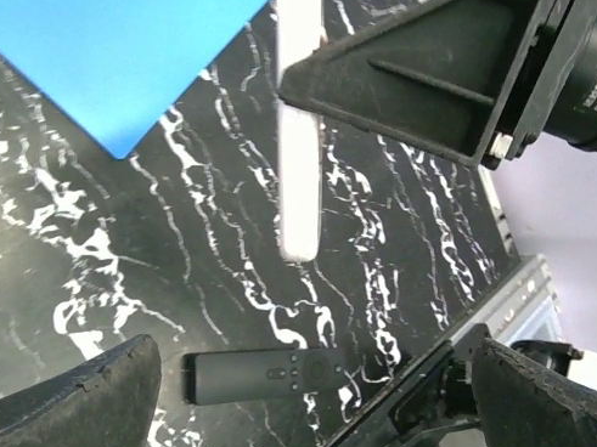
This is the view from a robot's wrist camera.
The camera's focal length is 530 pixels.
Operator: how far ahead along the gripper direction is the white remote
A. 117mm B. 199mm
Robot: A. 117mm
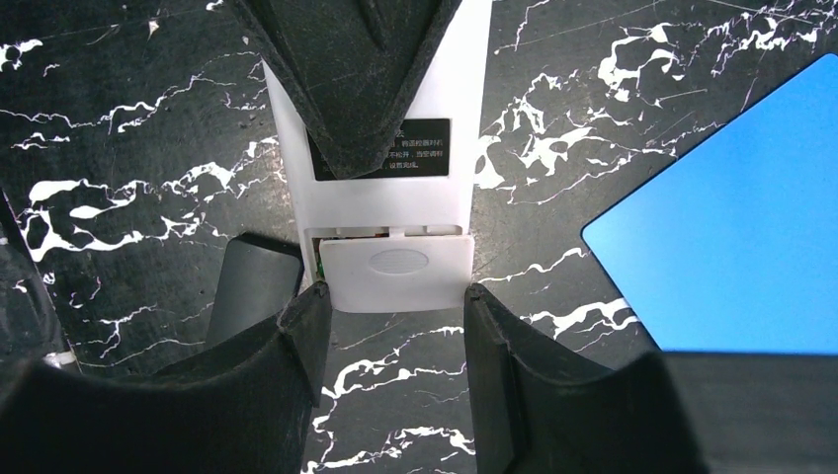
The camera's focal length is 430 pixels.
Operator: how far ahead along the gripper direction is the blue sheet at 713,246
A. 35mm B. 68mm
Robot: B. 68mm
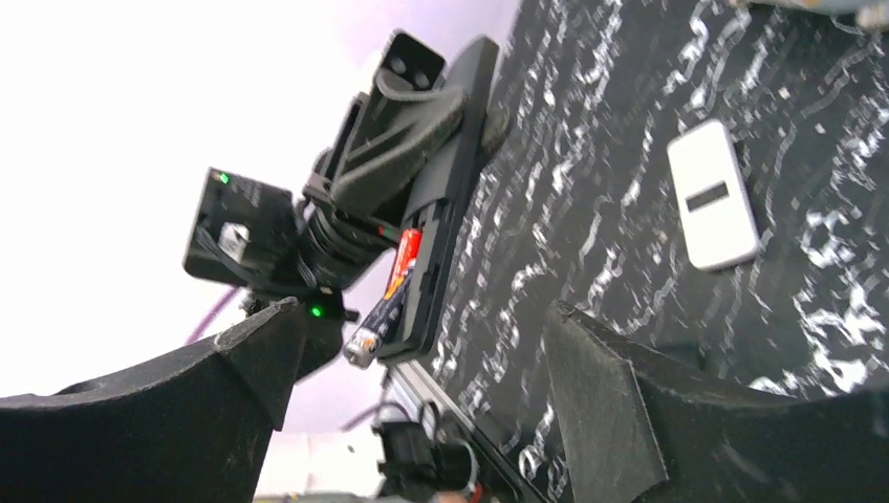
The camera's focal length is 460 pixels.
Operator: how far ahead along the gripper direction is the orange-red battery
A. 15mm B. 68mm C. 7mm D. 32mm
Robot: D. 32mm
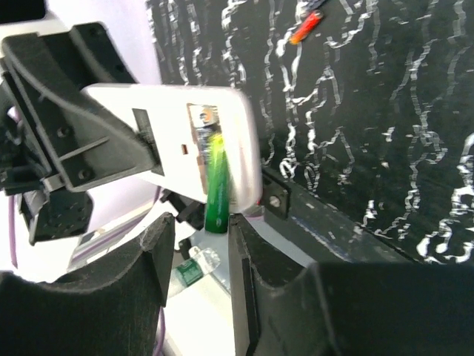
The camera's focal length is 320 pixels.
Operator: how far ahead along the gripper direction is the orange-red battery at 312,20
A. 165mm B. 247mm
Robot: B. 247mm
